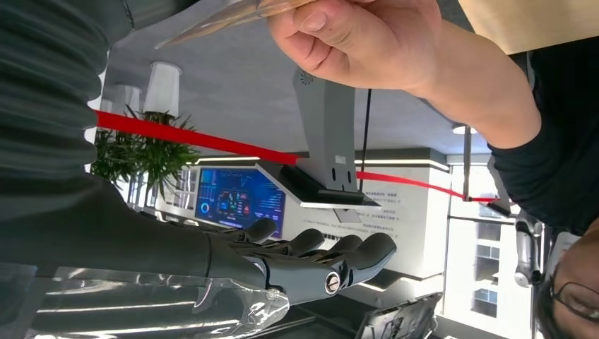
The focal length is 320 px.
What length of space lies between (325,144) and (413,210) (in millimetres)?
4222

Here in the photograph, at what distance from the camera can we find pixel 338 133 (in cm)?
125.2

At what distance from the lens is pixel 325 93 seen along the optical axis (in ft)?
4.03

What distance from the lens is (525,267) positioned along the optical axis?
1.66 meters

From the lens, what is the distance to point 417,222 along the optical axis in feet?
16.13

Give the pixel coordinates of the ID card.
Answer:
(234, 14)

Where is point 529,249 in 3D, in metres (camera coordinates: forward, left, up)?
(1.649, -1.217, -0.423)

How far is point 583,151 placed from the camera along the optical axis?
1.884ft

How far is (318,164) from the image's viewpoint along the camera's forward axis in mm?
1191

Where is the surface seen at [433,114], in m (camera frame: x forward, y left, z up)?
(3.469, -1.482, 0.615)

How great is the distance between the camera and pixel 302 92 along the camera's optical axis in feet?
4.38

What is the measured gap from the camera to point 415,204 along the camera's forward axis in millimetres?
4976
